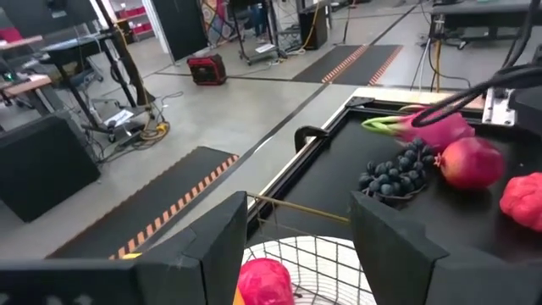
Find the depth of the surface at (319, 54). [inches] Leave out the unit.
151.0
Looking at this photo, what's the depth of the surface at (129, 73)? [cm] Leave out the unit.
287.8
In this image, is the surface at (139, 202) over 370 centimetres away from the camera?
No
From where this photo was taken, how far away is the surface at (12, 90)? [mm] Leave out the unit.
1930
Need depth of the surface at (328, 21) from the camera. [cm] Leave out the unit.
422.5
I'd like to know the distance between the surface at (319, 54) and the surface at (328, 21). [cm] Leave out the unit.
79.0
